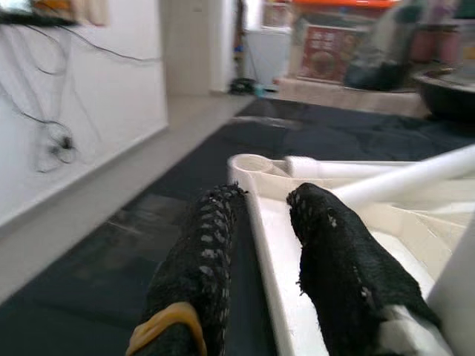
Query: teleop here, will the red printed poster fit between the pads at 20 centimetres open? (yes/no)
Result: Yes
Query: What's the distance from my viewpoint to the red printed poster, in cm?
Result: 102.2
